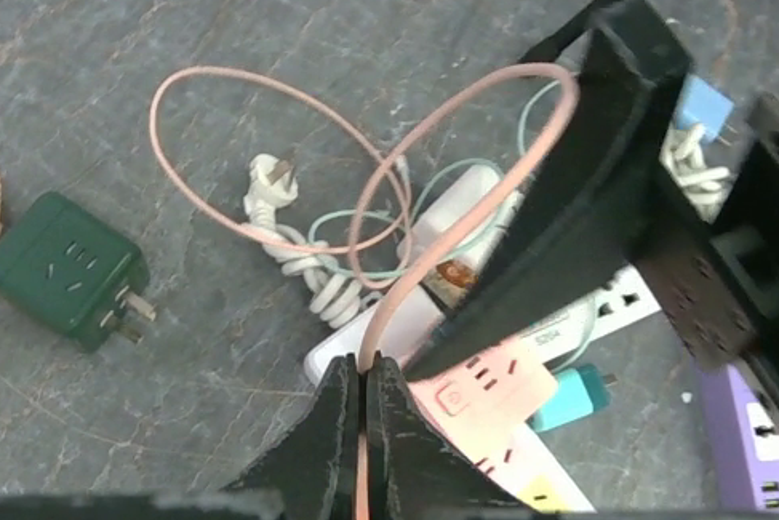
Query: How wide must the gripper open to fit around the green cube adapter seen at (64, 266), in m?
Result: approximately 0.068 metres
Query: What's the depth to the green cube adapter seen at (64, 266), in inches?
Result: approximately 13.1 inches
